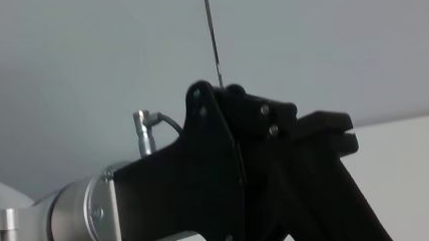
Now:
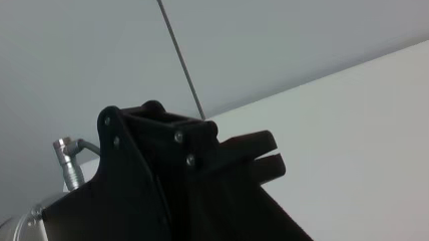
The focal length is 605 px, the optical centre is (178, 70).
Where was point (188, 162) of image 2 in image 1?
[271, 131]
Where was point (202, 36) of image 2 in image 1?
[247, 62]
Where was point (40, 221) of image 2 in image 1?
[111, 181]
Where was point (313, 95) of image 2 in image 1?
hidden
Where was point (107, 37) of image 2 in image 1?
[157, 49]
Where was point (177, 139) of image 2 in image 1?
[263, 111]
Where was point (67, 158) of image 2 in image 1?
[144, 128]
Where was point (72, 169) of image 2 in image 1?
[147, 138]
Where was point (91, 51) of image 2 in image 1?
[139, 60]
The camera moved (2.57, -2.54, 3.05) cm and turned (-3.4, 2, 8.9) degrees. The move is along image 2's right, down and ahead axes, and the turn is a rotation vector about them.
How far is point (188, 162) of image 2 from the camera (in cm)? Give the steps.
Same point in image 1: (271, 131)
Lens distortion: small
Corrected for the turn = (271, 131) rotated by (3.4, -2, -8.9) degrees = (255, 81)
Disparity in y = 81 - 162 = -81 px
Pixels from centre = 81 - 70 = 11 px
Depth = (focal length * move down - pixels from centre * move ahead) / disparity = (605 * (-2.54) - 11 * 3.05) / (-81) = (-1536.7 - 33.55) / (-81) = -1570.25 / (-81) = 19.4 cm
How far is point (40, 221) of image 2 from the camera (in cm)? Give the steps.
Same point in image 1: (111, 181)
Lens distortion: small
Corrected for the turn = (111, 181) rotated by (3.4, -2, -8.9) degrees = (106, 155)
Disparity in x = 106 - 40 = 66 px
Pixels from centre = 106 - 178 = -72 px
Depth = (focal length * move right - pixels from centre * move ahead) / disparity = (605 * 2.57 - (-72) * 3.05) / 66 = (1554.85 - (-219.6)) / 66 = 1774.45 / 66 = 26.9 cm
